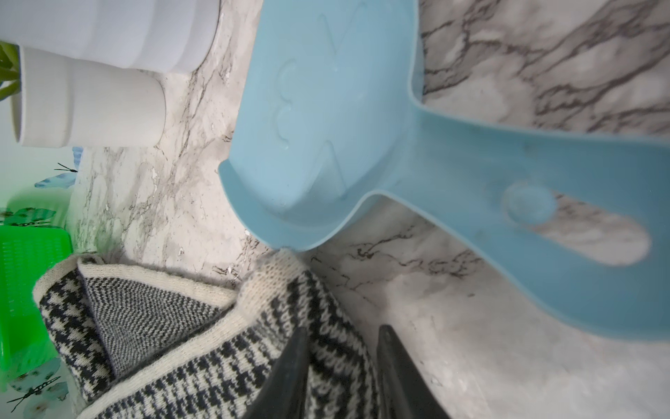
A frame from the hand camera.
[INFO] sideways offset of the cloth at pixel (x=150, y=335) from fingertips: 0.206 metres left
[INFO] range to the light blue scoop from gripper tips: 0.091 metres
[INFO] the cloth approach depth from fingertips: 0.107 metres
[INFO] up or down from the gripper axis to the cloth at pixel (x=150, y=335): down
